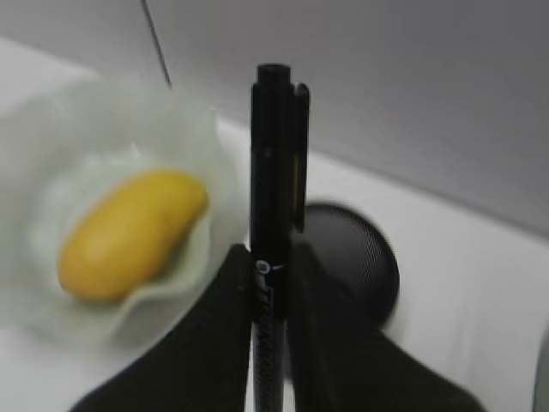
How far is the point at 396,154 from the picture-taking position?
339 mm

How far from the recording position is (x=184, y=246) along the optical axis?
13.54 inches

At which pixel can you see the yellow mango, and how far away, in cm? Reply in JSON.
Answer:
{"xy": [129, 232], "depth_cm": 30.7}

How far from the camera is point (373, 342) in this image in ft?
0.238

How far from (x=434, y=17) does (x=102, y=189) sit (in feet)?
1.005

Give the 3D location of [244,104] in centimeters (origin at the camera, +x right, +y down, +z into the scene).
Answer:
(-2.9, -7.8, 38.1)

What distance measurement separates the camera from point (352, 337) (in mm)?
74

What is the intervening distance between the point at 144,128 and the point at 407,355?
1.171ft

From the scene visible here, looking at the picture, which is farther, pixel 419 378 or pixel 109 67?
pixel 109 67

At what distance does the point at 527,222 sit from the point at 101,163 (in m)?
0.364

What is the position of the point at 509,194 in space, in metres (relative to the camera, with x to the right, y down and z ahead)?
(0.173, 0.003, 0.314)

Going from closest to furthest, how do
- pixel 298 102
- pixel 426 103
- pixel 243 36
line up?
pixel 298 102 → pixel 426 103 → pixel 243 36

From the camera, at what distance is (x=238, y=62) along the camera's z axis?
0.344 metres

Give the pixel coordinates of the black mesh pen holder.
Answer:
(353, 257)

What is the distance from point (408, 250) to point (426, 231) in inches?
1.06

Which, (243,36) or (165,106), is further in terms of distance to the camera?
(165,106)

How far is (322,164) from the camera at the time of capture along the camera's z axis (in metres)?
0.385

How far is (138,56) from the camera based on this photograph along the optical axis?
398 millimetres

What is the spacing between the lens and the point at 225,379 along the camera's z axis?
2.42 inches
